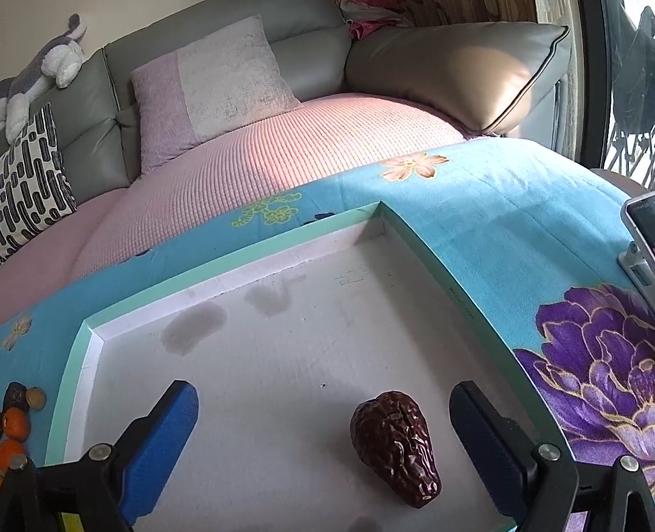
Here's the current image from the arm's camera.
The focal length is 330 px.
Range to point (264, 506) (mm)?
128

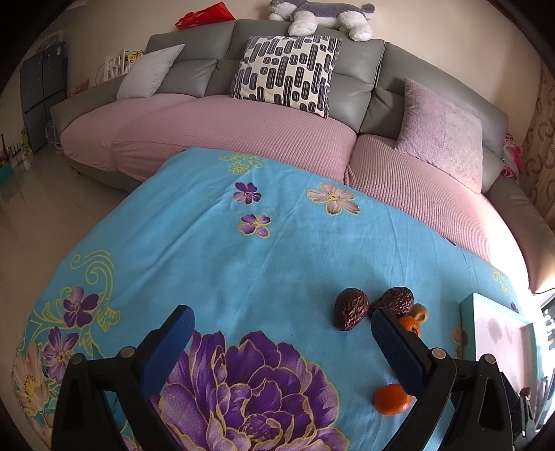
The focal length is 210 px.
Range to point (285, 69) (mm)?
576

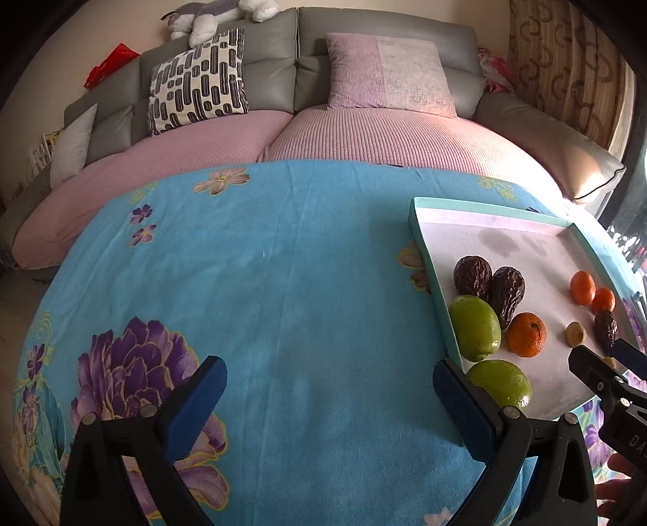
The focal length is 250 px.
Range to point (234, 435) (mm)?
130

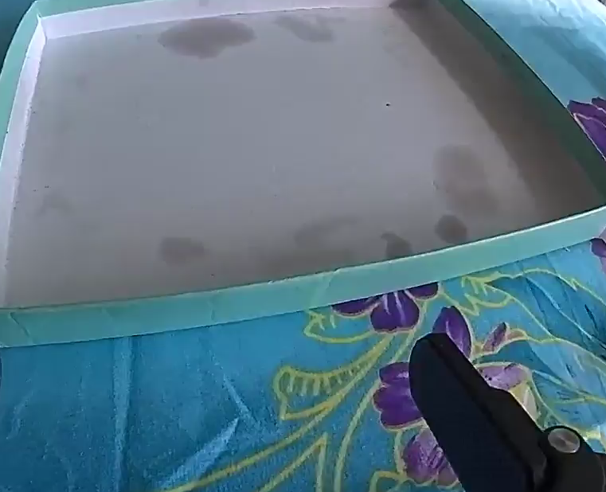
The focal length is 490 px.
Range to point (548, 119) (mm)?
252

